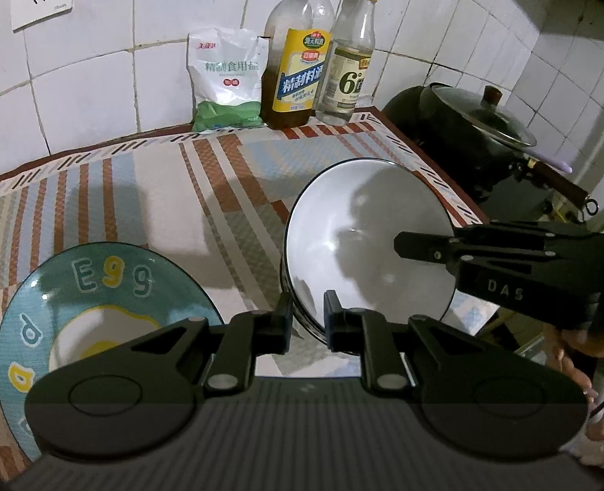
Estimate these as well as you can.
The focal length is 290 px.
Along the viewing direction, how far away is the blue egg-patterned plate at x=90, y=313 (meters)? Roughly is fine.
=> Approximately 0.18 meters
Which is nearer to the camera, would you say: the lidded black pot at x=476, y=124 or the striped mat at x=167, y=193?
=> The striped mat
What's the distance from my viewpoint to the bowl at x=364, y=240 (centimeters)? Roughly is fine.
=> Approximately 19 centimeters
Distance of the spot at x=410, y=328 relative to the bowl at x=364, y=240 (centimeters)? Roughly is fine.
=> Approximately 11 centimeters
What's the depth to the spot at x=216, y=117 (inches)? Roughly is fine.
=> Approximately 14 inches
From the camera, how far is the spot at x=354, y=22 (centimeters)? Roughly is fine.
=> Approximately 33 centimeters
